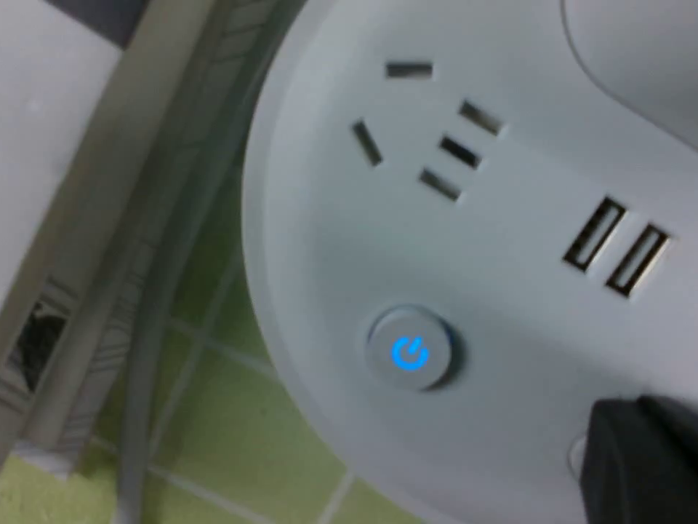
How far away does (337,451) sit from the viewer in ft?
0.438

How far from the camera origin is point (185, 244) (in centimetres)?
15.5

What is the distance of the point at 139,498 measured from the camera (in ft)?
0.567

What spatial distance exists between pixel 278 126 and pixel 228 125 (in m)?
0.031

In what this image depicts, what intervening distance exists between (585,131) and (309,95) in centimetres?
4.7

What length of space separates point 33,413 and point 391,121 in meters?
0.102

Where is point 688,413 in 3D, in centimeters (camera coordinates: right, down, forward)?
(5.9, 2.6, 11.1)

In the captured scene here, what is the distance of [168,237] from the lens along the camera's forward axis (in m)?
0.153

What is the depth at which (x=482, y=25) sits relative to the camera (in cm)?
10.6

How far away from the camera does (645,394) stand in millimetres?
117

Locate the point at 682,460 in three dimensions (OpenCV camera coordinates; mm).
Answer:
(52, 31, 100)

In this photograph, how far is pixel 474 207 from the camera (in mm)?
113

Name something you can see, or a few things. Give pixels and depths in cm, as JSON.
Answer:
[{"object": "blue-glowing power button", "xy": [409, 354], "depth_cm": 11.9}, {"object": "half-hidden button", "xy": [579, 455], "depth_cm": 12.2}]

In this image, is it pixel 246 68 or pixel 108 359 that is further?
pixel 108 359

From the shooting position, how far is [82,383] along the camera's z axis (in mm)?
161

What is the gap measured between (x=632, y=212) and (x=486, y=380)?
0.130 ft

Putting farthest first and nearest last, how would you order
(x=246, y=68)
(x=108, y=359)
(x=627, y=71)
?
(x=108, y=359), (x=246, y=68), (x=627, y=71)

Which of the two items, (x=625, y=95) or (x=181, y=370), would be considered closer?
(x=625, y=95)
